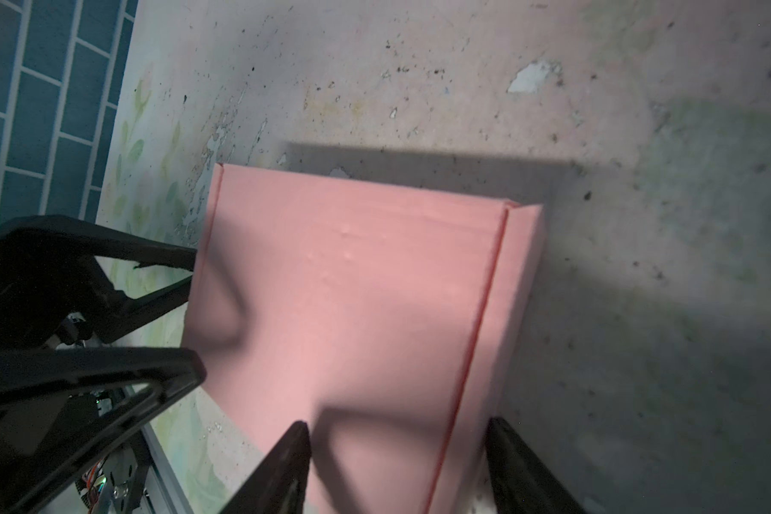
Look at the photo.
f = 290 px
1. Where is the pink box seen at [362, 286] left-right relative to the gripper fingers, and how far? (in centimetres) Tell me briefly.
0.9 cm to the left, roughly.
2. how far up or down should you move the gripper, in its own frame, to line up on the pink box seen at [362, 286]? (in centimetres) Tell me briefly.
Move 4.1 cm up.
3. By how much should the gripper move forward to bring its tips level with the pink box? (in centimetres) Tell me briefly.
Around 1.9 cm forward.
